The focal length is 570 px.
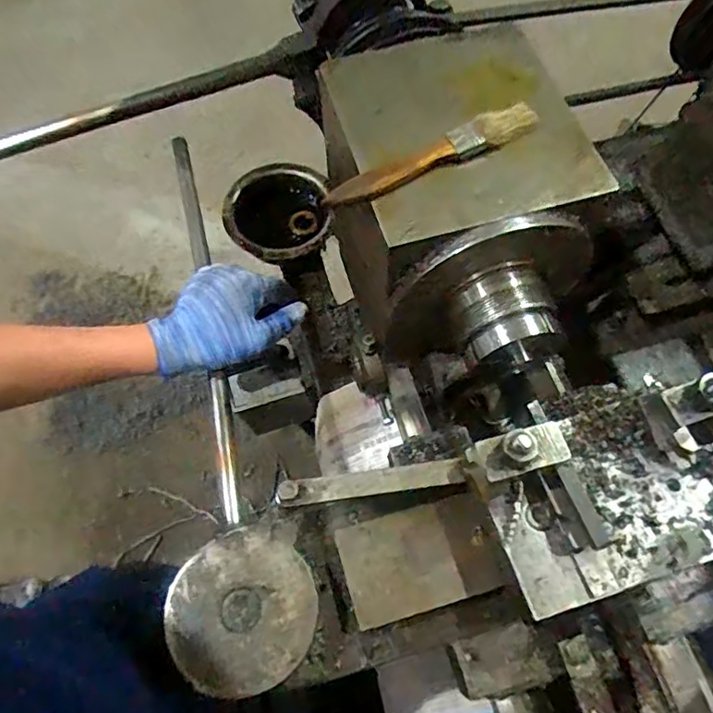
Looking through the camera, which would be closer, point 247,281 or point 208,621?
point 208,621

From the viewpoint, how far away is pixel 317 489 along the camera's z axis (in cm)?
40.6

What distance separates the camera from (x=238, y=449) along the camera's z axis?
127.1 centimetres

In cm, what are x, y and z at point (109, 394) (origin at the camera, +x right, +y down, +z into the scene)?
(-57.7, 8.9, 132.6)

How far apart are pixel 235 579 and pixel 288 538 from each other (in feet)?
0.14

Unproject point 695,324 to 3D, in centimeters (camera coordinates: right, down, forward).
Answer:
(37.7, -3.5, 63.0)

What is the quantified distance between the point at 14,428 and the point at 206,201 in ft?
2.57

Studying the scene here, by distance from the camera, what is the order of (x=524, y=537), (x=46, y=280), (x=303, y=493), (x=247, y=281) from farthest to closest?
(x=46, y=280) > (x=247, y=281) > (x=303, y=493) > (x=524, y=537)

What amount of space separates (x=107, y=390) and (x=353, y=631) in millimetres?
1097

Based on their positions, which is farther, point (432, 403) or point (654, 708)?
point (432, 403)

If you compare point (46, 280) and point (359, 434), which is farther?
point (46, 280)

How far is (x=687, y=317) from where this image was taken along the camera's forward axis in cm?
62.9

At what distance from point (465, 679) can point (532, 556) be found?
0.10 m

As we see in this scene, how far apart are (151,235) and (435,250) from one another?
4.756 feet

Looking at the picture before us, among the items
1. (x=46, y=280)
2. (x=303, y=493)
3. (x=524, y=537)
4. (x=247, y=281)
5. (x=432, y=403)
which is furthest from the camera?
(x=46, y=280)

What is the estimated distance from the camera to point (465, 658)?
15.12 inches

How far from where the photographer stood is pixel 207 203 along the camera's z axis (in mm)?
1656

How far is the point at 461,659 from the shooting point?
0.38m

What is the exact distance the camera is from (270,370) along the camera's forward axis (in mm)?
698

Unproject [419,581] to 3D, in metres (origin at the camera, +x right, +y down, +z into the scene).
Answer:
(0.044, 0.155, 0.392)

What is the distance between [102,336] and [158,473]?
1054 mm

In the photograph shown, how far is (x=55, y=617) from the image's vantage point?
470 millimetres

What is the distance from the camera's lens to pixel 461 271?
1.224 feet
